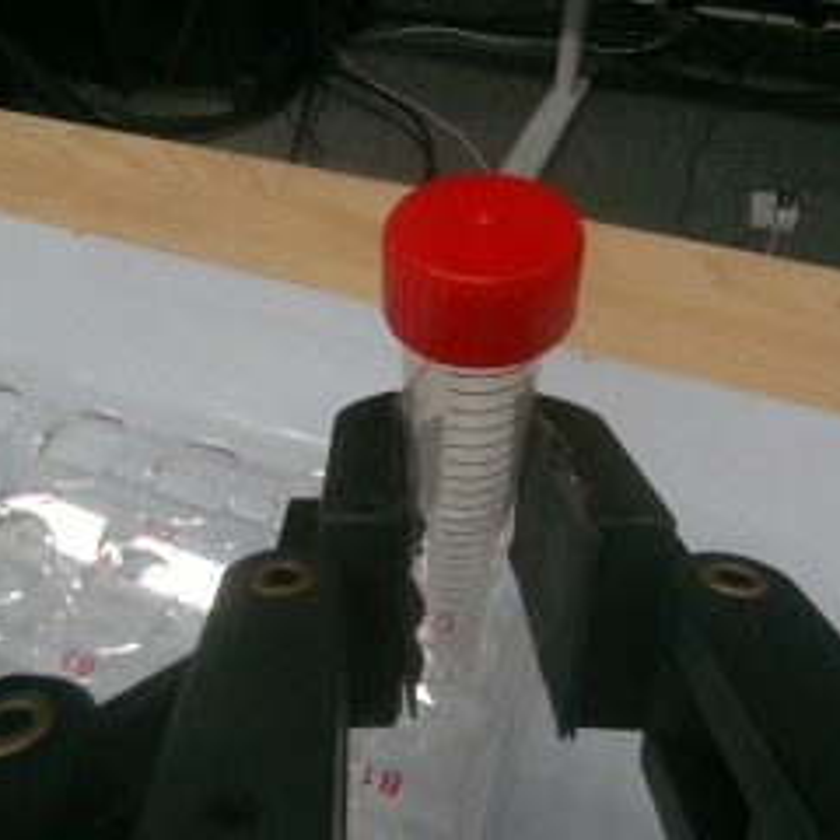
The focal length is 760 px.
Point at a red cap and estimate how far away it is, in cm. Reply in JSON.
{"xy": [484, 236], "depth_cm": 6.4}
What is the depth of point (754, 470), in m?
0.216
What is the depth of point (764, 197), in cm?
129.2
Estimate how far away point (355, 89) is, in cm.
162.2
